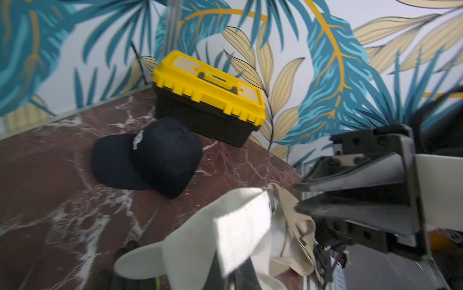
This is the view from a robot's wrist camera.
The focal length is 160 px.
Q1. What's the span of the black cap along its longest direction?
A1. ~24.3 cm

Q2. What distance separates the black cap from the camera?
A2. ~35.5 cm

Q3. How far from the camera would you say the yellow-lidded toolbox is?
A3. ~49.4 cm

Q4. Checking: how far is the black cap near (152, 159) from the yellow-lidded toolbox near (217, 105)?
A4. ~23.9 cm

